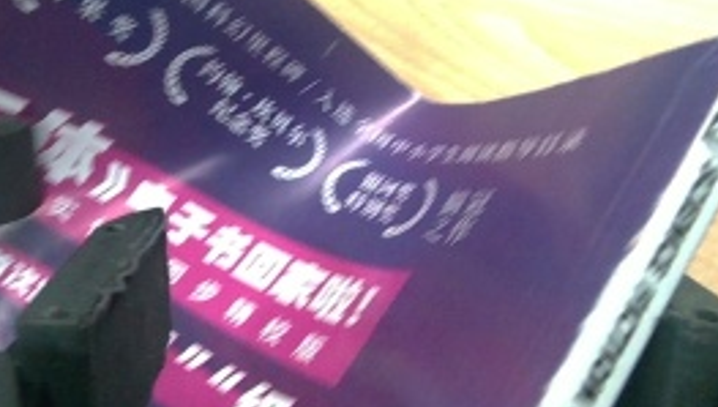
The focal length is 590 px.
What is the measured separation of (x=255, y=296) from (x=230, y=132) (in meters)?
0.040

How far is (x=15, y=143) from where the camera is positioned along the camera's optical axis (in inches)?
4.20

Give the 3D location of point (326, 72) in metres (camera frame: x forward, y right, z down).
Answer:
(0.138, -0.008, -0.030)

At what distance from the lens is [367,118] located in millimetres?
138

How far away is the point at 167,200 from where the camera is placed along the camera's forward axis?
0.131 metres

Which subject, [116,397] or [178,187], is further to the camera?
[178,187]

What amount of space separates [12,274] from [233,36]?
7.3 centimetres

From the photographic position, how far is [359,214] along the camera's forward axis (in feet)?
0.403

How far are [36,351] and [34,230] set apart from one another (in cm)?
7.8

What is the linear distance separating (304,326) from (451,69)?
78 millimetres

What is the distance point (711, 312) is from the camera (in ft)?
0.226

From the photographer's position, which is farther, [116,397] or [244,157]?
[244,157]

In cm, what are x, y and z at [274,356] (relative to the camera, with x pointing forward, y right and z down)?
(10.9, -1.6, 2.9)

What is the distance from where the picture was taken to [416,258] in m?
0.106

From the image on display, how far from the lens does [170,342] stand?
0.370 ft

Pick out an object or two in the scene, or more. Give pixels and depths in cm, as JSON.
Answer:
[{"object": "cover", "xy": [268, 162], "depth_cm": 13.4}]

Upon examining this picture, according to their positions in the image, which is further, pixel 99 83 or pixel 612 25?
pixel 612 25

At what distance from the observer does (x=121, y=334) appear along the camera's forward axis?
0.068 metres
